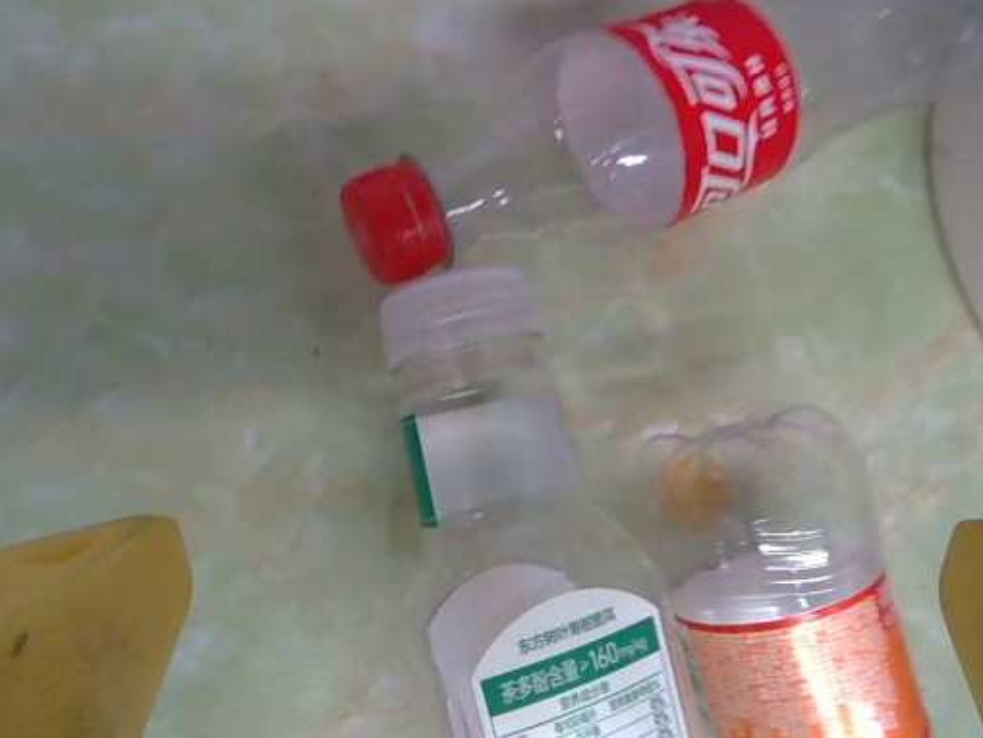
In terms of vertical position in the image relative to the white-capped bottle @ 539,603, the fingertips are further up.
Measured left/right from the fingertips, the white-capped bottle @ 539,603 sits 0.2in to the left.
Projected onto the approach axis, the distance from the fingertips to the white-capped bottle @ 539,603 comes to 1.4in.
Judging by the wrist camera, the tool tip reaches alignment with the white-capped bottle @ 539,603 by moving down.
